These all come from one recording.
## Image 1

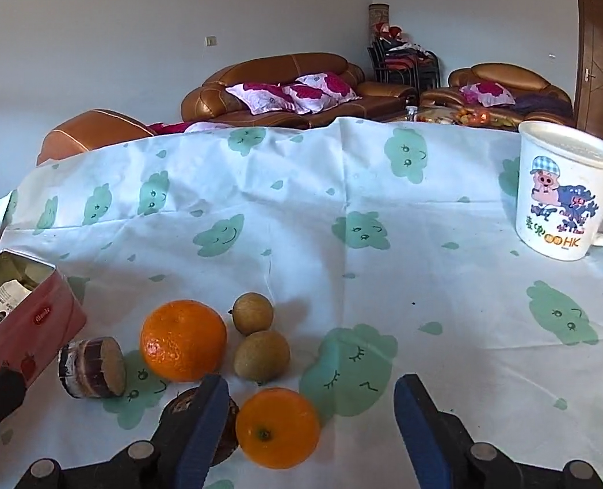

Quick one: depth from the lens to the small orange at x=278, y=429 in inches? 4
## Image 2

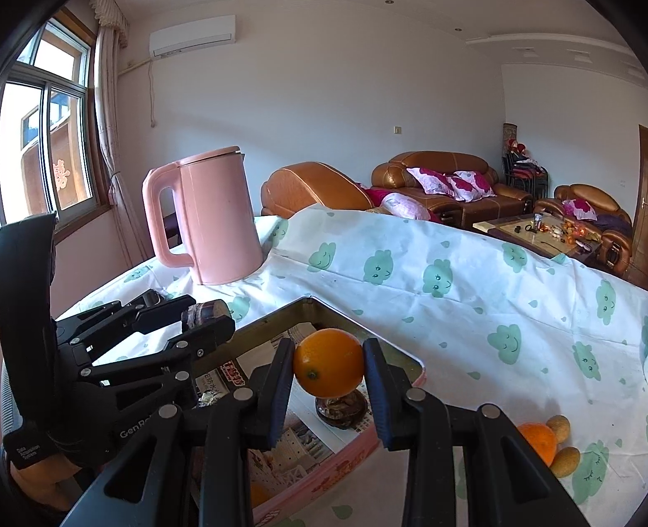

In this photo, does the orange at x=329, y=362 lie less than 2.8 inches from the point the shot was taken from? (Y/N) N
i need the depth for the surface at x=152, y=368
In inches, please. 4
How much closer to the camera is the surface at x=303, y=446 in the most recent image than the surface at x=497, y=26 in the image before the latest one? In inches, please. 111
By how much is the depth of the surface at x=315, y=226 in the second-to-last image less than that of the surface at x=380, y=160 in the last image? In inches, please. 91
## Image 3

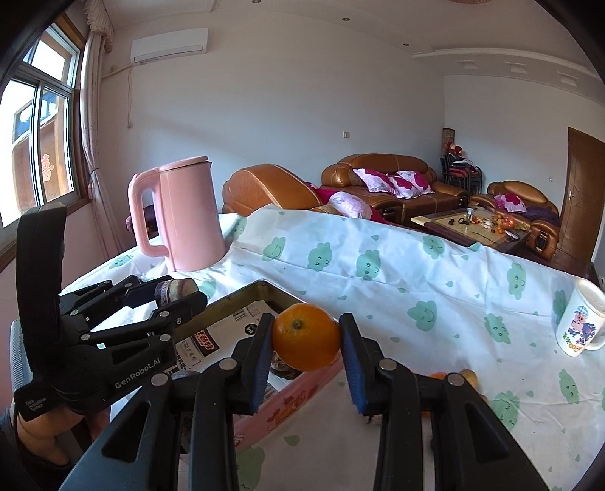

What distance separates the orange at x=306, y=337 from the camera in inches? 4
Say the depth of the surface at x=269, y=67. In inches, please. 74
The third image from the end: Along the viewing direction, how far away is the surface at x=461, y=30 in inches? 129
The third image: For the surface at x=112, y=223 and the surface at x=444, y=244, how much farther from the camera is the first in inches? 44
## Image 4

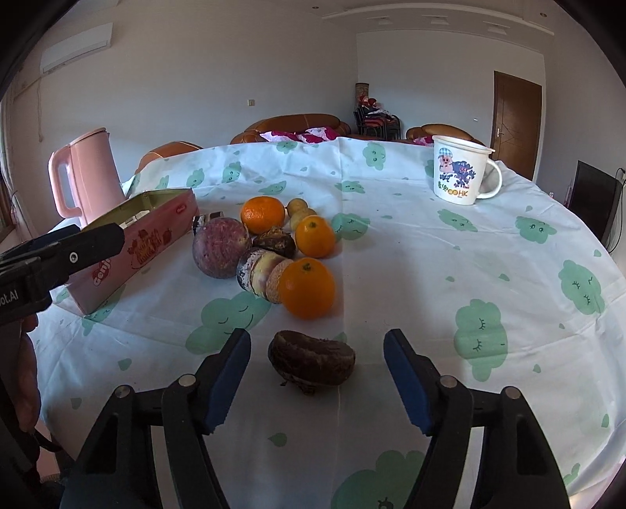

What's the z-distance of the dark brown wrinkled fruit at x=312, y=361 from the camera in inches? 4
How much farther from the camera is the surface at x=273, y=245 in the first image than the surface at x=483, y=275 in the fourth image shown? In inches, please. 4
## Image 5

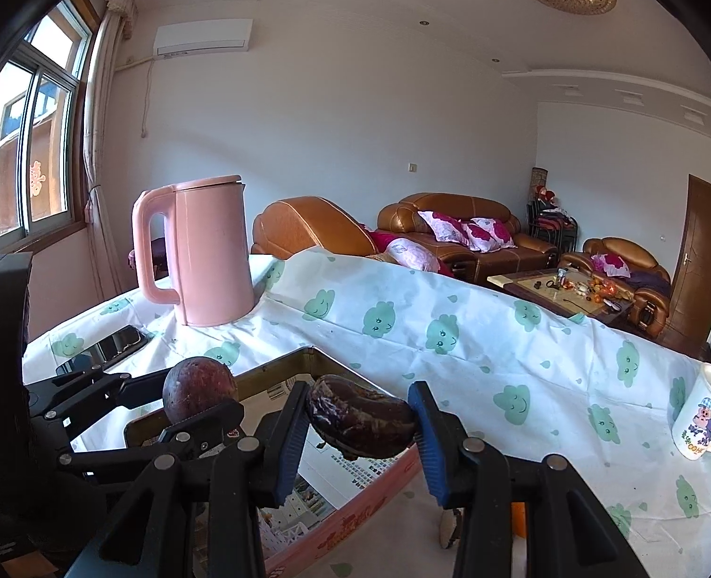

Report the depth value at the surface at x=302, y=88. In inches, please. 80
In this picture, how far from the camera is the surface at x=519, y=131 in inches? 130
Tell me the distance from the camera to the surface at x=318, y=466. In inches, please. 8
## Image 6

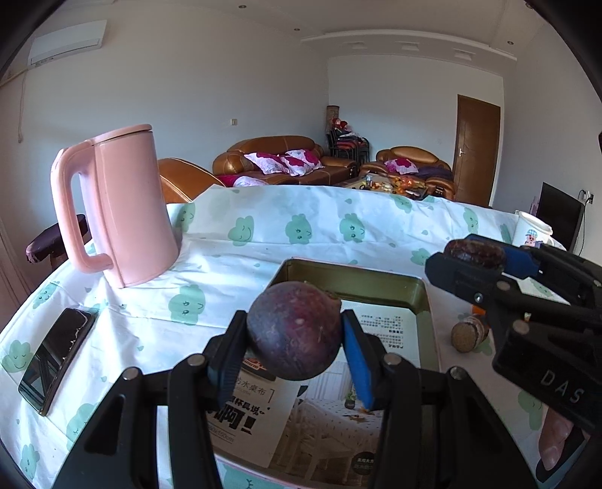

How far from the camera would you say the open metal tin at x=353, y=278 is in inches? 9
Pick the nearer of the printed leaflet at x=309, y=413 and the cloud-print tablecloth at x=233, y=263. printed leaflet
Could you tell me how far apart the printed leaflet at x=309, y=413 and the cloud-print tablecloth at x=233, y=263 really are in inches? 8
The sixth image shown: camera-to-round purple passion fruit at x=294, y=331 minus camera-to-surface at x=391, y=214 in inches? -12
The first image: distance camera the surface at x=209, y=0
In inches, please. 94
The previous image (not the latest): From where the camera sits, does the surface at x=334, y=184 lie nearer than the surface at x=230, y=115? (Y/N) N
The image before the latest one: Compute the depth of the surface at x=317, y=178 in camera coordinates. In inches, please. 94
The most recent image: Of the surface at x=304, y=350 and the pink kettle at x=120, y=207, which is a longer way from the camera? pink kettle at x=120, y=207
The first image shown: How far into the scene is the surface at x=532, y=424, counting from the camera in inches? 5
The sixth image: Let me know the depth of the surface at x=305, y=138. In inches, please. 132
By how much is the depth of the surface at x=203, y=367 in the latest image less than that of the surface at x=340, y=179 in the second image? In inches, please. 49
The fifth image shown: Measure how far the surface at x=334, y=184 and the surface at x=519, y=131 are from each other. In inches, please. 120
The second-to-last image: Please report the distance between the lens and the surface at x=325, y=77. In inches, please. 82
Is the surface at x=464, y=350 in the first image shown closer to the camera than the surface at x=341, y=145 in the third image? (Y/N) Y
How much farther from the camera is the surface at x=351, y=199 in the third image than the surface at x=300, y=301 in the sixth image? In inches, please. 53
